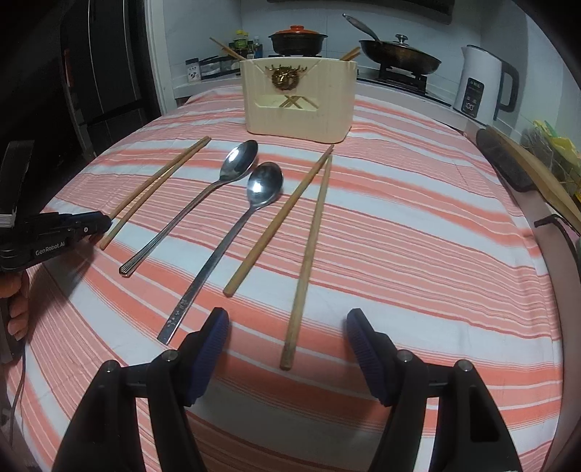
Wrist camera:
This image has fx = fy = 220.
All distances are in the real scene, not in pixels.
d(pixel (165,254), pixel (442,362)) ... 8.8in
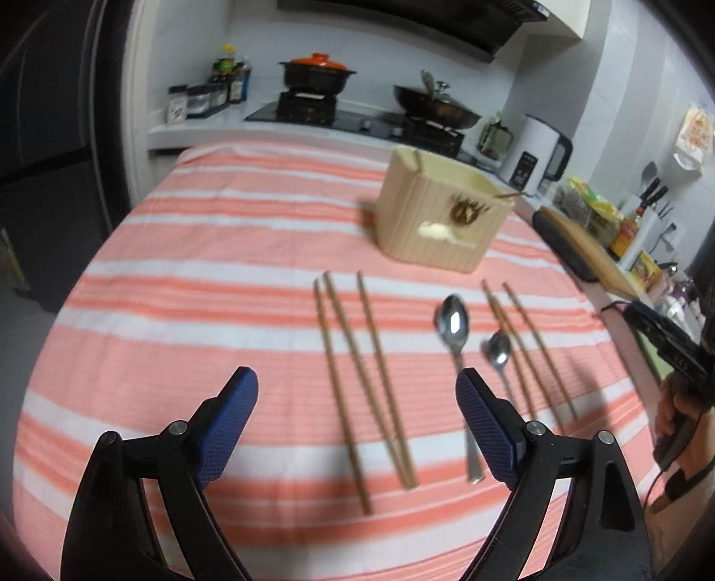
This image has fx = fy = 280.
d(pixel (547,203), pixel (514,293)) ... 24.9in
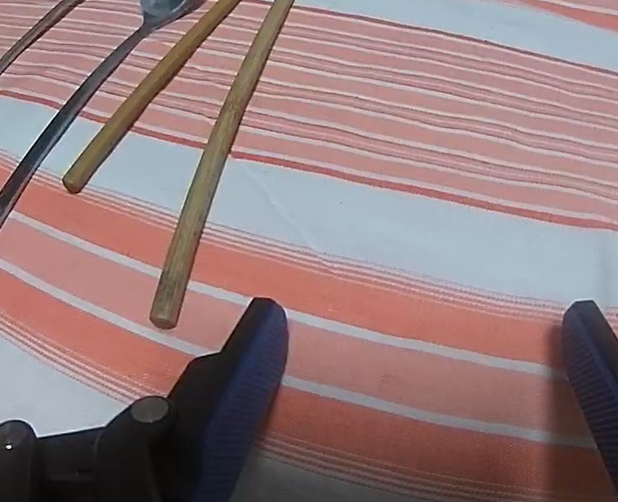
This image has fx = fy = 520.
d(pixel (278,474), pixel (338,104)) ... 4.7in
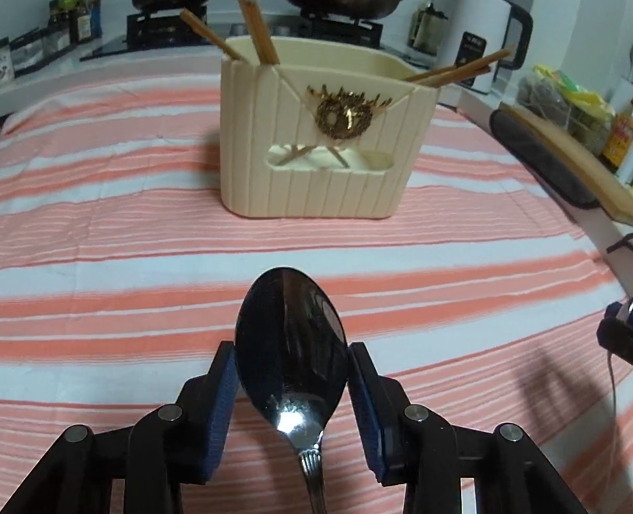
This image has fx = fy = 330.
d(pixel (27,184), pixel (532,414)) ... 20.3in
